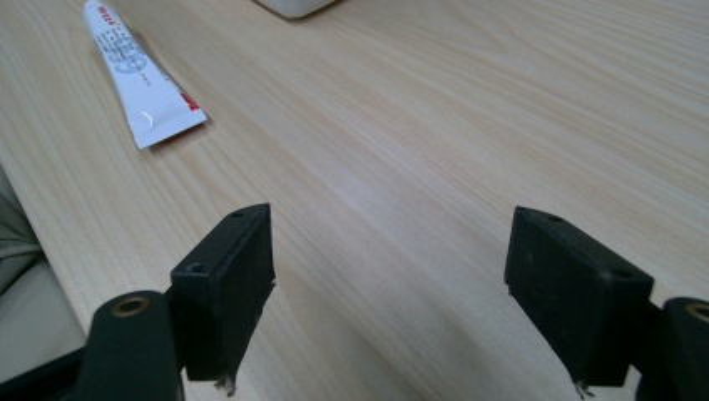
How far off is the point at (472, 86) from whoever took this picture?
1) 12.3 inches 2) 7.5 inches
2
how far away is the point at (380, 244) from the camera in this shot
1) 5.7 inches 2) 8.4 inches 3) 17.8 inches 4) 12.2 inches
1
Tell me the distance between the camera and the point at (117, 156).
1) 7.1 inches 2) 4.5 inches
1
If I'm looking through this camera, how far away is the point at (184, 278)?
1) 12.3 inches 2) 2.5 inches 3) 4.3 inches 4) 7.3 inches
2
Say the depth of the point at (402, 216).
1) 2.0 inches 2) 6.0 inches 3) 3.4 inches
2
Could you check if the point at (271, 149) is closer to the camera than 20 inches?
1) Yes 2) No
1
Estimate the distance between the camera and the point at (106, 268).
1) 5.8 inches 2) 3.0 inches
1
